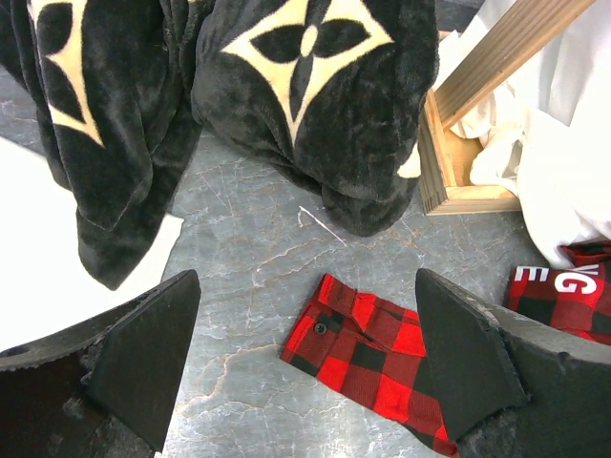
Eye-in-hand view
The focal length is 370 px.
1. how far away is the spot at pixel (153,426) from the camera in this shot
The estimated depth of the spot at pixel (153,426) from the camera is 10.4 centimetres.
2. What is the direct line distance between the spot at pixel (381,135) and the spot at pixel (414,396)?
In the real scene, the spot at pixel (381,135) and the spot at pixel (414,396) are separated by 26.6 centimetres, point to point.
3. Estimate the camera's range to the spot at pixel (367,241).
The spot at pixel (367,241) is at a depth of 42.9 centimetres.
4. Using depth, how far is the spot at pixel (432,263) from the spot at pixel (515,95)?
The estimated distance from the spot at pixel (515,95) to the spot at pixel (432,263) is 21.5 centimetres.
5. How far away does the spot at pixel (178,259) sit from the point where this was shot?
In this image, the depth of the spot at pixel (178,259) is roughly 37.7 centimetres.
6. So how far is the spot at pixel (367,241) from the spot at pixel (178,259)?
The actual distance between the spot at pixel (367,241) and the spot at pixel (178,259) is close to 20.6 centimetres.
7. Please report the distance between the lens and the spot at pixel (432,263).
Relative to the camera, the spot at pixel (432,263) sits at a depth of 43.8 centimetres.
